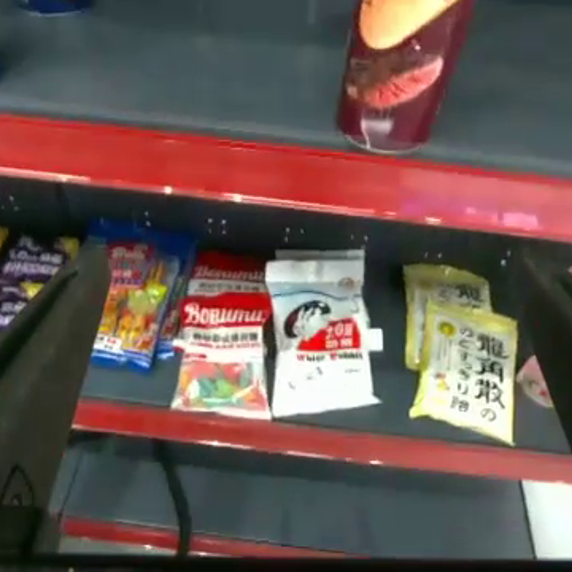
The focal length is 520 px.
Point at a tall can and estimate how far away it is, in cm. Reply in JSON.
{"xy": [407, 34], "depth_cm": 27.9}
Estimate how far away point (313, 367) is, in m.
0.696
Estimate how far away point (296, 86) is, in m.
0.393
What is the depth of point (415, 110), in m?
0.313
